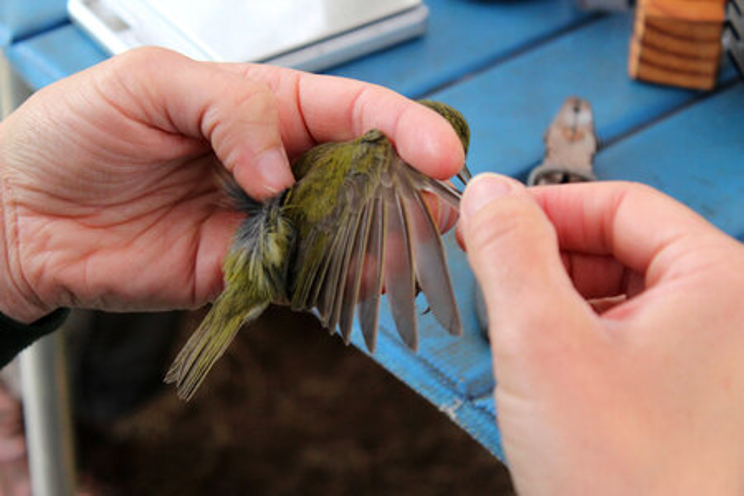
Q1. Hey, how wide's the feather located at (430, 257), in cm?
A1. 0.8 centimeters

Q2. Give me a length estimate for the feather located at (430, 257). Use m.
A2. 0.050 meters

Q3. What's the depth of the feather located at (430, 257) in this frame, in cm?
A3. 35.8 centimeters

